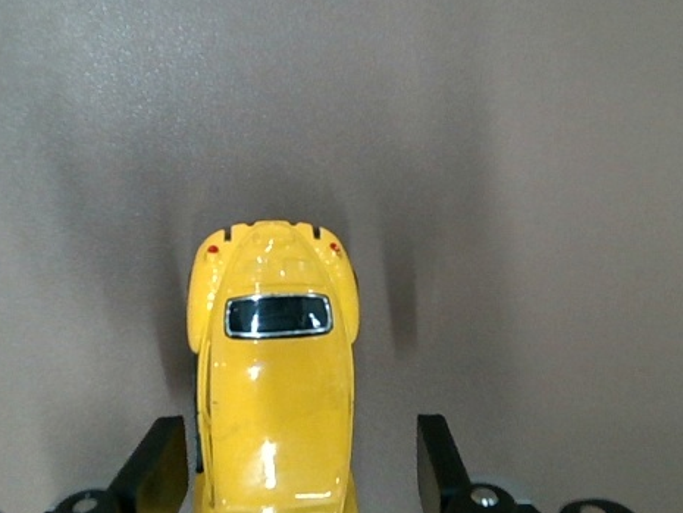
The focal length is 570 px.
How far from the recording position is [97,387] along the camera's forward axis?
171 mm

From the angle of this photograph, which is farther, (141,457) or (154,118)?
(154,118)

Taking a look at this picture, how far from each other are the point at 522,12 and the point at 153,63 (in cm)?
11.4

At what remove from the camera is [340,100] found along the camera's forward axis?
6.66 inches

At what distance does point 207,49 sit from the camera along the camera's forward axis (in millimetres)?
160

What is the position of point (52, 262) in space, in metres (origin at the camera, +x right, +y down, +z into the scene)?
(-0.083, 0.002, 0.163)

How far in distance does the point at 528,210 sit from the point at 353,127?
64mm

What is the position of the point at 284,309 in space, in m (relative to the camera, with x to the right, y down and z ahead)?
(-0.015, 0.013, 0.147)

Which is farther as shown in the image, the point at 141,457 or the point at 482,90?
the point at 482,90

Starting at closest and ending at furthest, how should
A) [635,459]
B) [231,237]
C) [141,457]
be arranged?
[141,457], [231,237], [635,459]

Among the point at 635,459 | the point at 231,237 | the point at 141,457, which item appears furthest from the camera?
the point at 635,459

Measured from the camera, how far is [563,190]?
187 millimetres

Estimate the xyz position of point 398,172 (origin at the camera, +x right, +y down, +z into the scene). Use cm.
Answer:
(1.8, -2.6, 17.6)

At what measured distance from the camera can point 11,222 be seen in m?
0.159

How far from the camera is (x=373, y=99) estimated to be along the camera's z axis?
17.1cm

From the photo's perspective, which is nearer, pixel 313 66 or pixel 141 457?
pixel 141 457

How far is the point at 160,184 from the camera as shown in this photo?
164mm

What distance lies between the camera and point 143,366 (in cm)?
17.3

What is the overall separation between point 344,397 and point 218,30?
10.9 centimetres

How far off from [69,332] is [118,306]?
16 millimetres

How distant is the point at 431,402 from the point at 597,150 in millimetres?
100

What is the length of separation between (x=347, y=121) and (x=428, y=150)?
0.027 metres

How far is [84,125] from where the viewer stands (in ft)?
0.517
